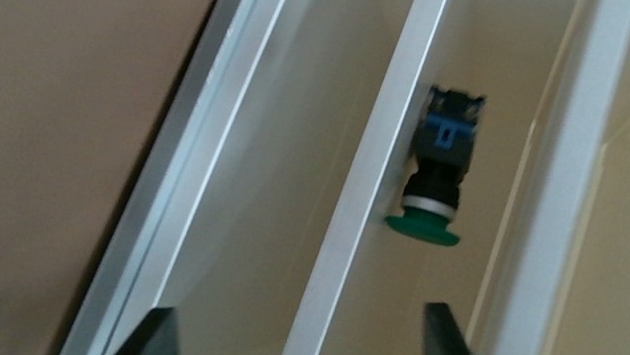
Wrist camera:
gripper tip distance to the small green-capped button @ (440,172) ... 10.4 cm
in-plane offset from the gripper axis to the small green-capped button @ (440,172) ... right 5.9 cm, then up 3.6 cm
